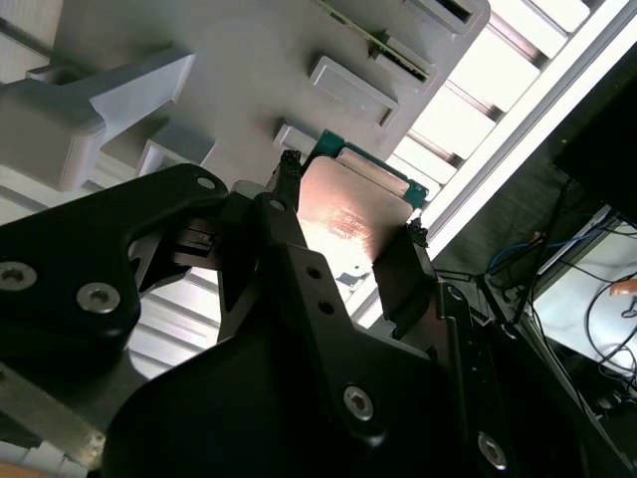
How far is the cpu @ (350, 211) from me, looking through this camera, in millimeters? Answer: 147 mm
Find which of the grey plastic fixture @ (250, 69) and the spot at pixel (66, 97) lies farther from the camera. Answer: The grey plastic fixture @ (250, 69)
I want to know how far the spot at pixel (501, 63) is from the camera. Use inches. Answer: 9.8 in
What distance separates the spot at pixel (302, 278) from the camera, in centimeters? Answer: 8.2 cm
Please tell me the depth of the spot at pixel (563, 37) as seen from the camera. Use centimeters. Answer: 24.1 cm
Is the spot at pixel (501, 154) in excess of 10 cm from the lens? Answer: Yes
